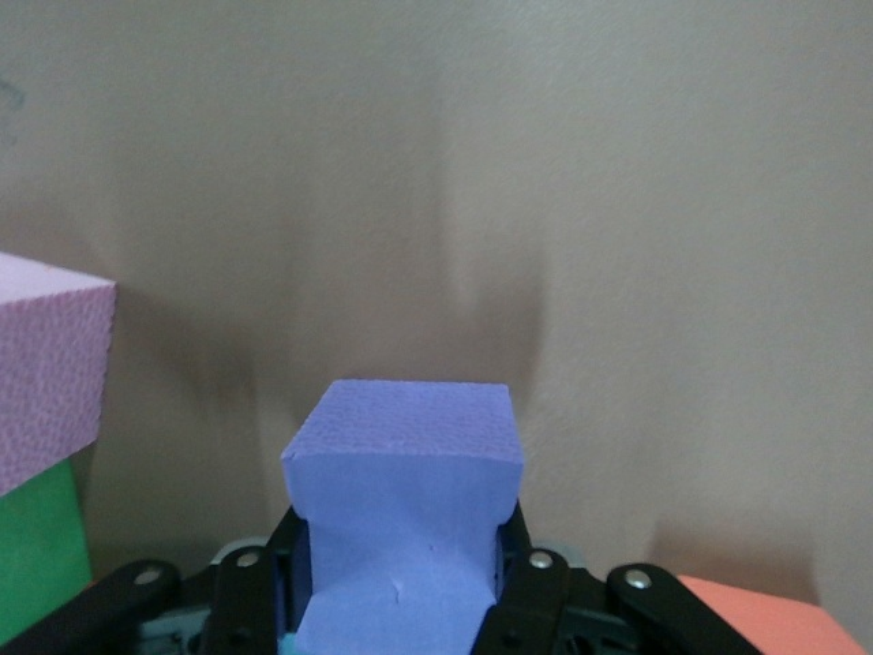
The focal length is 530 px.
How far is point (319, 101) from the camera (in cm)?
16.7
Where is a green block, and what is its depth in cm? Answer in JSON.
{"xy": [44, 549], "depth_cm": 17.9}
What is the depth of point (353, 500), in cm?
13.2
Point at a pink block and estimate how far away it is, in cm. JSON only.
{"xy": [56, 310], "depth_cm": 15.3}
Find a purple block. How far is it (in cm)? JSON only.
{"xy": [404, 470], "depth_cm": 13.0}
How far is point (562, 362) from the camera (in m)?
0.183
